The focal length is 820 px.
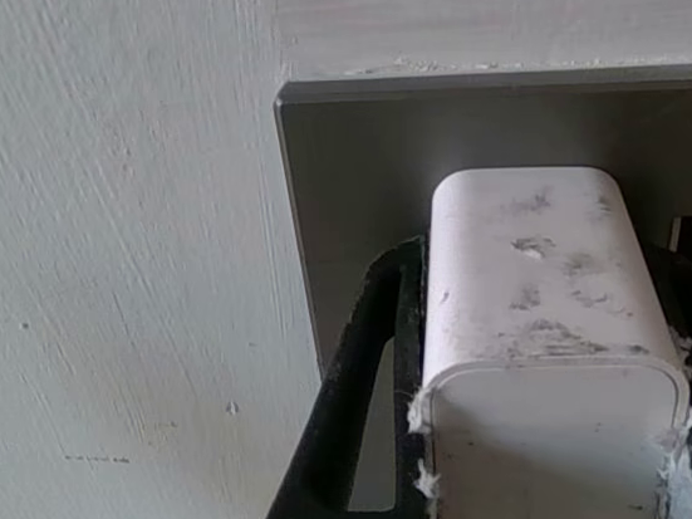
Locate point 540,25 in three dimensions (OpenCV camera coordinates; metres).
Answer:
(0.028, -0.034, 0.117)

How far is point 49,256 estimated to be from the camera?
15.1 cm

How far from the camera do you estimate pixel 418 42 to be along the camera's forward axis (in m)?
0.12

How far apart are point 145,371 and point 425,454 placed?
0.285 ft

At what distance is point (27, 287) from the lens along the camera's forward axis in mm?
156

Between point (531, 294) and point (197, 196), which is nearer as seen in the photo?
point (531, 294)

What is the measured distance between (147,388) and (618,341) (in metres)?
0.11

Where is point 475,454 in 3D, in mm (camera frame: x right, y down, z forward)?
(15, 22, 92)

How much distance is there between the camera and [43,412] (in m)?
0.17

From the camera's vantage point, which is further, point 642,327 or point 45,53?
point 45,53

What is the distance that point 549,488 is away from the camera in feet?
0.31

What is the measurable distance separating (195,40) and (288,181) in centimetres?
2.4

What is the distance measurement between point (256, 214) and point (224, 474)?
0.07 m

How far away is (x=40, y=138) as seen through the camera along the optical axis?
0.452ft

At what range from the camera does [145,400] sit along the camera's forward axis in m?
0.17

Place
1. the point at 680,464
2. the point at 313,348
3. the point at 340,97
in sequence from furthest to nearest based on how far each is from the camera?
the point at 313,348
the point at 340,97
the point at 680,464

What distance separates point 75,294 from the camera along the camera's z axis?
15.5 cm
